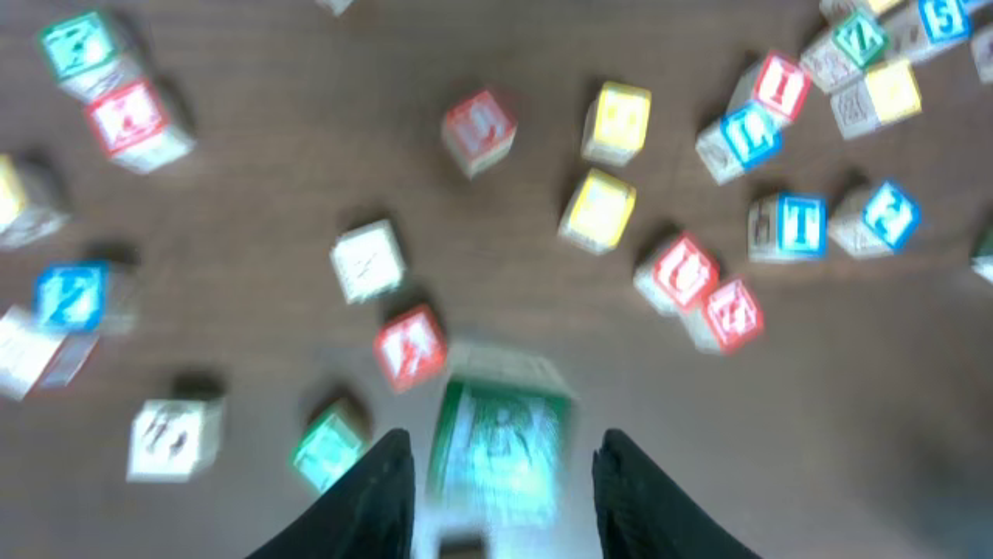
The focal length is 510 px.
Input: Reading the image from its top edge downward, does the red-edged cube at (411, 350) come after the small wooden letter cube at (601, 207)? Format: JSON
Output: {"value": "yes"}
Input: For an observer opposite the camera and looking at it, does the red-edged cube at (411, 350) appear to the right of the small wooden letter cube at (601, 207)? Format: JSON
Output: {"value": "yes"}
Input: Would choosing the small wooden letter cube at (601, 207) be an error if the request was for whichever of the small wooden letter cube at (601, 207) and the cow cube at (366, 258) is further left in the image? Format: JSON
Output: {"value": "yes"}
